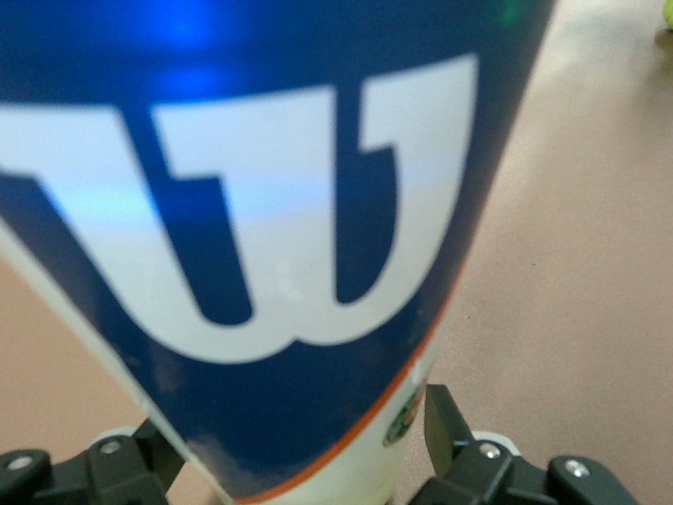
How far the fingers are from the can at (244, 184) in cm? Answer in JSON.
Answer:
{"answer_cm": 13.1}
